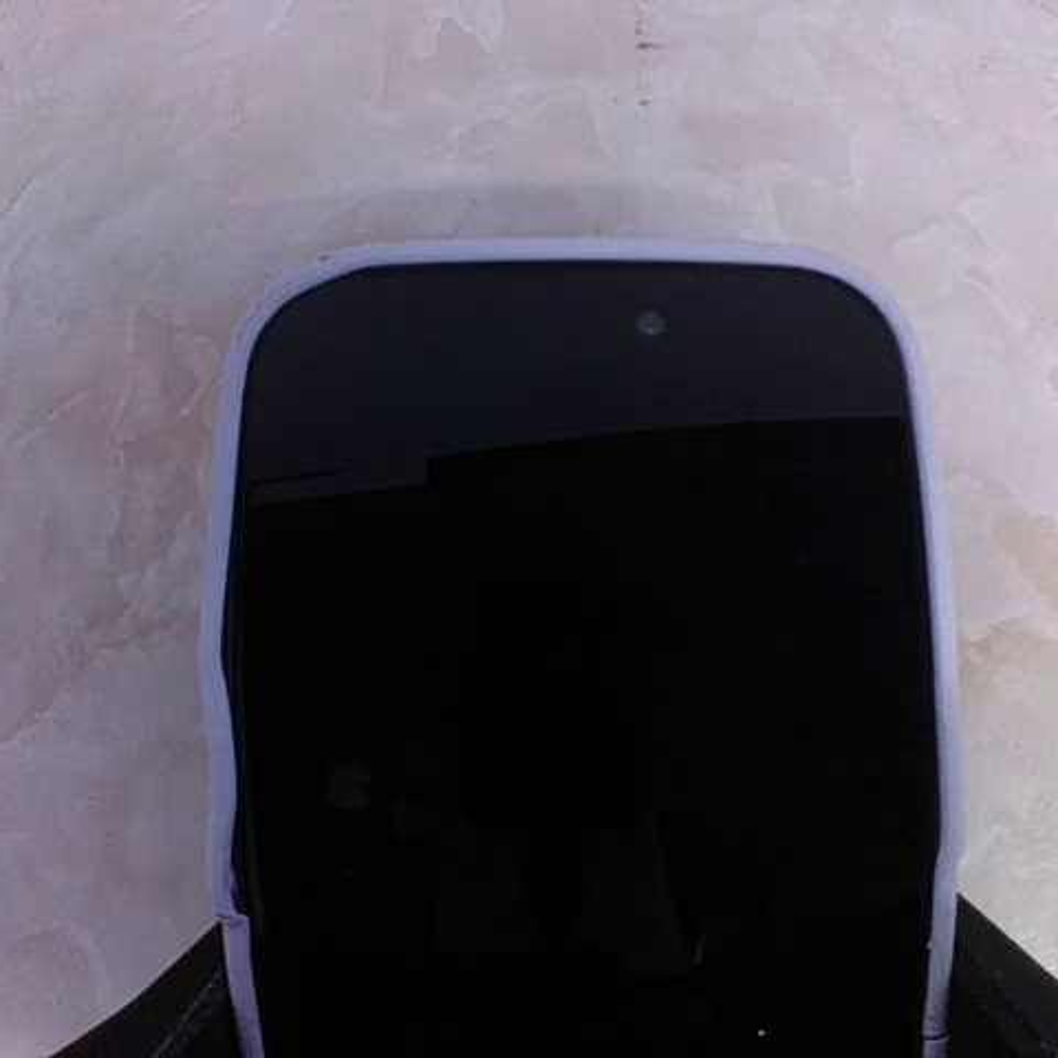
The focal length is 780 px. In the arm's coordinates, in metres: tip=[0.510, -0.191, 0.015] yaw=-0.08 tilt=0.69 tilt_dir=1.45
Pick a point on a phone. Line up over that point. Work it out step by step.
Phone: pixel (578, 671)
Where the gripper would land: (593, 915)
Offset right in the picture ≈ -0.001 m
Offset up in the picture ≈ 0.031 m
Picture right, in the arm's axes = (cos(yaw), sin(yaw)) = (cos(-0.08), sin(-0.08)) = (0.997, -0.080)
Picture up, in the arm's axes = (-sin(yaw), cos(yaw)) = (0.080, 0.997)
Move = offset right · picture right + offset up · picture up = -0.001 · (0.997, -0.080) + 0.031 · (0.080, 0.997) = (0.001, 0.031) m
Target = tip + move = (0.510, -0.191) + (0.001, 0.031) = (0.511, -0.160) m
Distance to move = √(0.001² + 0.031²) = 0.031 m
Lined up to begin with (within 0.02 m)? 0.031 ≥ 0.02, so no
